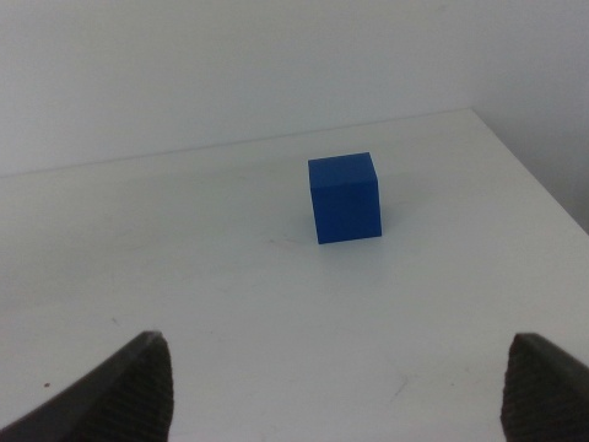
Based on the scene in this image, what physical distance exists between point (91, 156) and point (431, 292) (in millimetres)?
446

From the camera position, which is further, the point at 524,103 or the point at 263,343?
the point at 524,103

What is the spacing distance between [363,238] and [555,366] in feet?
1.12

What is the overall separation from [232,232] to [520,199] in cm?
24.2

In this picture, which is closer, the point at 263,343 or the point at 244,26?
the point at 263,343

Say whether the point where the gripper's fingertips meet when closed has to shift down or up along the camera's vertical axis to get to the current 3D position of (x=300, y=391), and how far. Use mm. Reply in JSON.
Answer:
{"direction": "down", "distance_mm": 65}

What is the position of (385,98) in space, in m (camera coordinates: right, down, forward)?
(0.103, -0.137, 0.622)

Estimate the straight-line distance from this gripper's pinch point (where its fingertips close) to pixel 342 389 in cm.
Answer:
20.3

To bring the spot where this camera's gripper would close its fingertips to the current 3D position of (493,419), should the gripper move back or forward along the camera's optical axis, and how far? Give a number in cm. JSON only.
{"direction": "forward", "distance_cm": 16.1}

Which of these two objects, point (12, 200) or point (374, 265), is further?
point (12, 200)

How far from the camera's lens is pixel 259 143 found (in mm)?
634

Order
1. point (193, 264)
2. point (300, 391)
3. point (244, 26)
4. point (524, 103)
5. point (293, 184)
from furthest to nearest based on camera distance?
point (524, 103), point (244, 26), point (293, 184), point (193, 264), point (300, 391)

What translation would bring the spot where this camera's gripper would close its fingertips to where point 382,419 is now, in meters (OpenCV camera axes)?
(0.036, 0.072, 0.171)

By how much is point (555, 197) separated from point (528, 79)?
164 millimetres

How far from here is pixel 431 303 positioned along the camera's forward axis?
1.181ft

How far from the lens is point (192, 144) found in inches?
25.39

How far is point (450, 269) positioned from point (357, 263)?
67 mm

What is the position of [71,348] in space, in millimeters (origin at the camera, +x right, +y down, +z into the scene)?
(-147, 84, 373)

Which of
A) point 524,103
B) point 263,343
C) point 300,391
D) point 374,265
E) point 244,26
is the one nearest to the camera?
point 300,391

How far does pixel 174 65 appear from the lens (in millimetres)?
598

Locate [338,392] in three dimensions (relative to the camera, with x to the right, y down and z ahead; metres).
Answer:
(0.024, 0.095, 0.309)

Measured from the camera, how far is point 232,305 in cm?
38.8

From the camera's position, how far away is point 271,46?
1.933 feet

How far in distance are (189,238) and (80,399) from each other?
15.37 inches

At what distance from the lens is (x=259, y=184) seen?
1.782 ft

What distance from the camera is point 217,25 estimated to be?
1.893 feet

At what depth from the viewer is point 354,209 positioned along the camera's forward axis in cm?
42.0
